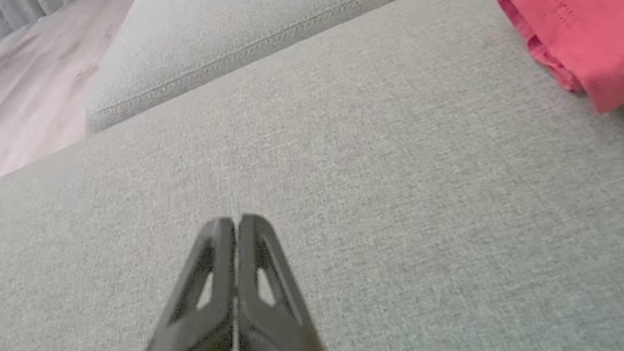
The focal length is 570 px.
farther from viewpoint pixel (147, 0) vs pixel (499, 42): Pixel (147, 0).
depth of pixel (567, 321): 17.5 cm.
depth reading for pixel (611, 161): 21.6 cm.
